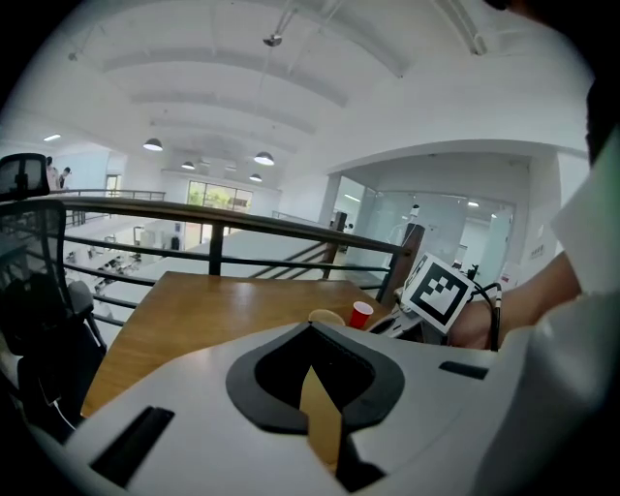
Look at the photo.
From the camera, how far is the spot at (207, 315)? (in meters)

roughly 0.363 m

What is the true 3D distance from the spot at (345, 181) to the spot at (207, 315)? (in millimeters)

roughly 4205 mm

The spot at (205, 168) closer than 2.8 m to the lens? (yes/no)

no

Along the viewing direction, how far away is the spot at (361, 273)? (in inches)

roughly 146.1 in

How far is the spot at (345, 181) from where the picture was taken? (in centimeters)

roughly 377.1 cm

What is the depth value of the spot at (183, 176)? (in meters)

roughly 4.795 m

